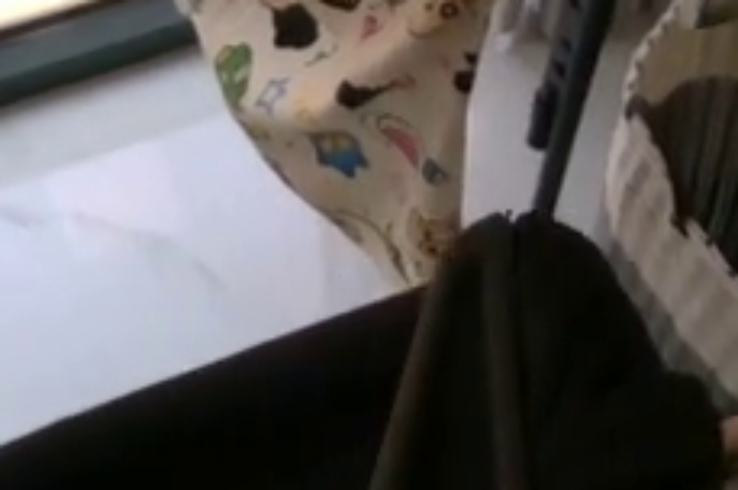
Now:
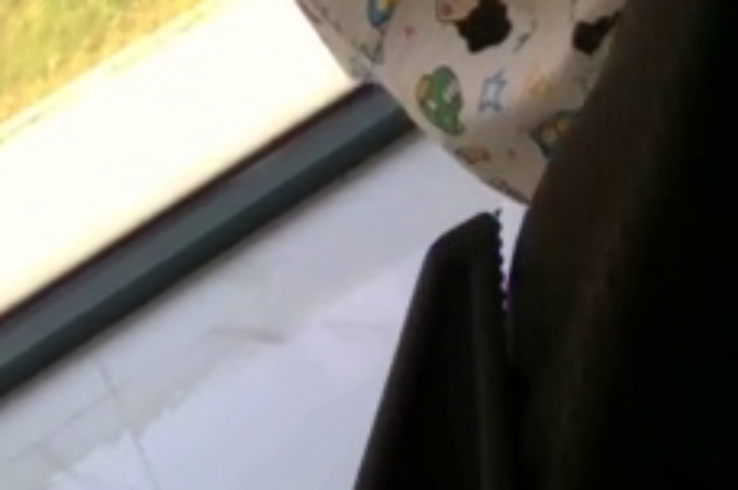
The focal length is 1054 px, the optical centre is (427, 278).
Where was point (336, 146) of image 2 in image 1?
[131, 35]
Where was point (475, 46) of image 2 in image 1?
[279, 41]
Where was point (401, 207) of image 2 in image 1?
[181, 117]
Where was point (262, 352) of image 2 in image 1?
[3, 230]
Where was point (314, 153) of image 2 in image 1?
[104, 36]
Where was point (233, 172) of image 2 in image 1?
[13, 32]
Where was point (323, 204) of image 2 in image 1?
[102, 92]
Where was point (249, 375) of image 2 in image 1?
out of view
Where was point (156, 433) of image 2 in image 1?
out of view
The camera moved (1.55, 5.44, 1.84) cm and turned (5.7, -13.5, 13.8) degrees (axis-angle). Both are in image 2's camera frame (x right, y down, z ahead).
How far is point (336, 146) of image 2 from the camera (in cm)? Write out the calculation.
Match in image 1: (131, 35)
Lens distortion: small
With the camera's turn undone = (131, 35) rotated by (-5.7, 13.5, -13.8) degrees = (353, 194)
Shift in y = 194 − 146 = 48 px
Pixels from centre = 194 − 278 = -84 px
Depth = (focal length × move down − pixels from centre × move ahead) ÷ shift = (1054 × 5.44 − (-84) × 1.84) ÷ 48 = (5733.76 − (-154.56)) ÷ 48 = 5888.32 ÷ 48 = 122.7 cm
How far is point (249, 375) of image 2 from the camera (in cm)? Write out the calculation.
Match in image 1: out of view, so can't triangulate
Depth ≈ 112.3 cm
